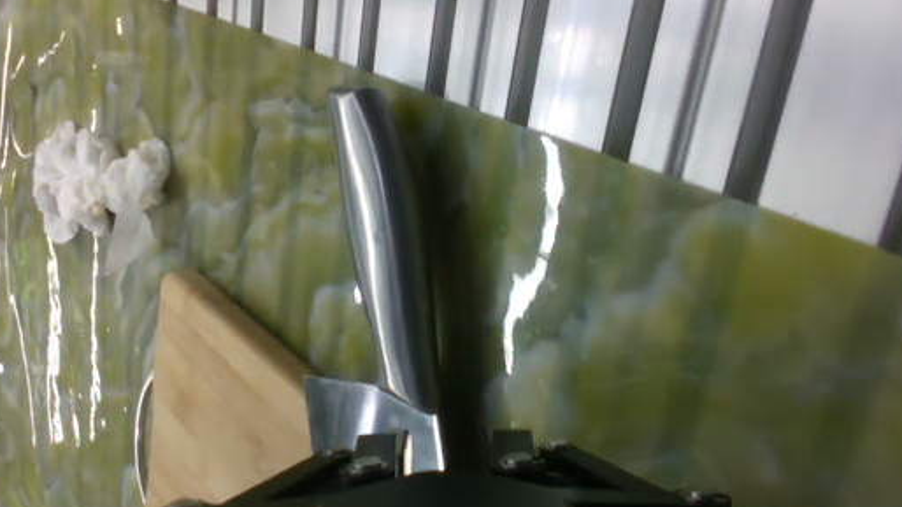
Whats the length of the handle at <378, 190>
11.3 centimeters

